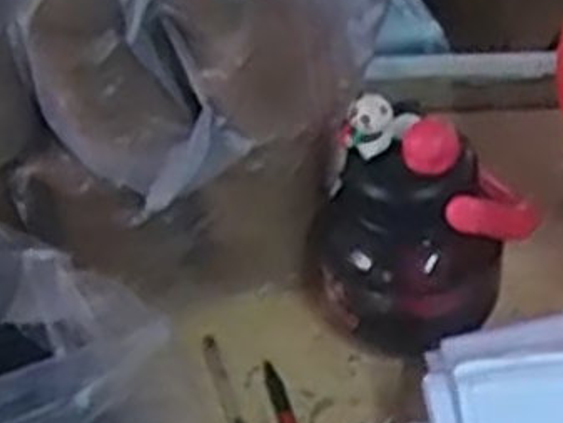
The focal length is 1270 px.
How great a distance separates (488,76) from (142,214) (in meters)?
0.414

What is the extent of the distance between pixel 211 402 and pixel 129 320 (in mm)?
91

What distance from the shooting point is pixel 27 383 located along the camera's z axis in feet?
2.099

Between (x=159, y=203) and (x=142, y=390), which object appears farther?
(x=159, y=203)

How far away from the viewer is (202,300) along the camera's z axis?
0.853 m

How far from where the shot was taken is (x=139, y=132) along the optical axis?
778mm

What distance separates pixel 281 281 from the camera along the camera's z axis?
33.11 inches

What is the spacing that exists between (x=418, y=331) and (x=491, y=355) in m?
0.071

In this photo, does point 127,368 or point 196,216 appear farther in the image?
point 196,216

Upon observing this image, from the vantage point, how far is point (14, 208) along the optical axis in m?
0.815

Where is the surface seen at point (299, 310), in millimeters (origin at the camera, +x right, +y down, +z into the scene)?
(12, 64, 831)

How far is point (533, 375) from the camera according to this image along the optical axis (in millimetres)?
689

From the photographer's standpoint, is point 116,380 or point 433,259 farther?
point 433,259

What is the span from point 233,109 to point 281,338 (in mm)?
153

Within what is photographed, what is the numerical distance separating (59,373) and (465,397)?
0.702ft

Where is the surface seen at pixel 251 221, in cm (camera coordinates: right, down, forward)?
(-1.9, 0.6, 80.9)

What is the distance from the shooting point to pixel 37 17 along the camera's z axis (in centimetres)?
71.9

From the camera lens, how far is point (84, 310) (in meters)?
0.742

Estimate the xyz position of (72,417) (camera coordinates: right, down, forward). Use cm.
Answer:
(-10.7, 10.5, 65.1)

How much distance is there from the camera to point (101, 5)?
28.07 inches
